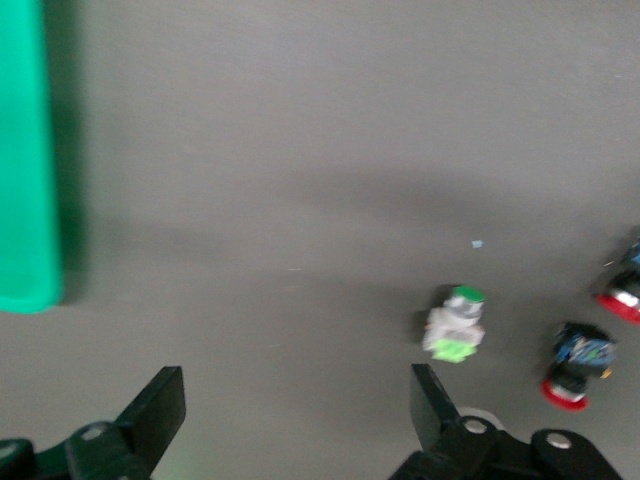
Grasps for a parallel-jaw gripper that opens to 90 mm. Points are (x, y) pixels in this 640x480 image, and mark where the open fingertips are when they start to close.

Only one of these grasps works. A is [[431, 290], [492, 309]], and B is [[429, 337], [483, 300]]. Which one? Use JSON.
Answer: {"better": "A", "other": "too_narrow"}

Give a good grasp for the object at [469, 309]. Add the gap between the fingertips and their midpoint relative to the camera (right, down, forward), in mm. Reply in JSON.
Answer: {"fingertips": [[416, 305], [491, 336]], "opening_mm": 79, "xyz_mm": [119, 70, 351]}

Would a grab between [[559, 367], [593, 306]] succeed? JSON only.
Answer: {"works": false, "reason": "finger_hits_object"}

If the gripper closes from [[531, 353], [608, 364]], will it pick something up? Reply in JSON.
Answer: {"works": true}

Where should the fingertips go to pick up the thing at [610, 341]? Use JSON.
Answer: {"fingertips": [[527, 349], [619, 355]]}

